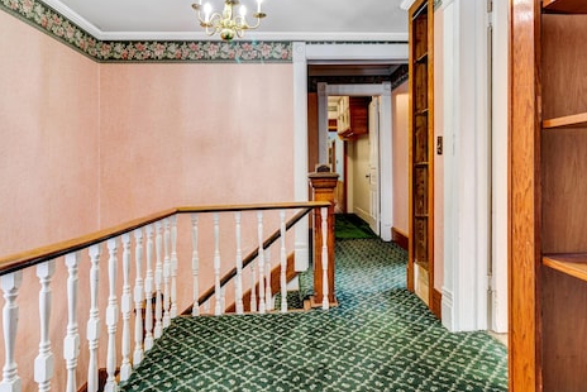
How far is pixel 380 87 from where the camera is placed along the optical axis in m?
5.88

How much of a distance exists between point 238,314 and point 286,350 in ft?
2.15

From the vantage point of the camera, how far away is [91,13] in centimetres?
366

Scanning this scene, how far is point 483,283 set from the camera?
2.49m

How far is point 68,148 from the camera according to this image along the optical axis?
147 inches

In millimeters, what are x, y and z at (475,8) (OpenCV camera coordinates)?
(1142, -1181, 2397)

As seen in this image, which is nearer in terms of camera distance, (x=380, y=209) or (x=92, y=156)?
(x=92, y=156)

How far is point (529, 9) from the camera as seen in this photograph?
1.05m

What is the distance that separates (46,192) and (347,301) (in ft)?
8.76

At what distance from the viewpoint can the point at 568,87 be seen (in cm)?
111

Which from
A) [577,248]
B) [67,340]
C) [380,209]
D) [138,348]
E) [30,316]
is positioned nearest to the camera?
[577,248]

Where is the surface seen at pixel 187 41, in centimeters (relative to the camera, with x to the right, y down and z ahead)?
(-116, -171, 430)

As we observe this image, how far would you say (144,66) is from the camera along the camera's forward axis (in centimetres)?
431

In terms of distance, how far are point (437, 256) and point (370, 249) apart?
7.97 feet

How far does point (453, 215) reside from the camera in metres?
2.52

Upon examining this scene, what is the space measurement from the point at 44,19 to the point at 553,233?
3.94 m

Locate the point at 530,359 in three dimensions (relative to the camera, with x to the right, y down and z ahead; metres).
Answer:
(0.66, 0.45, 1.08)

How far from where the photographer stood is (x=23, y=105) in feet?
10.0

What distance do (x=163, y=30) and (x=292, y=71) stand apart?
1.44 metres

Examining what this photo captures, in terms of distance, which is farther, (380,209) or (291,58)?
(380,209)

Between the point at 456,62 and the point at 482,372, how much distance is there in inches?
70.7

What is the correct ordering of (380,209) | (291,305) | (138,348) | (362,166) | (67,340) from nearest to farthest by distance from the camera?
1. (67,340)
2. (138,348)
3. (291,305)
4. (380,209)
5. (362,166)

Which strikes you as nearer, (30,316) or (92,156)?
(30,316)
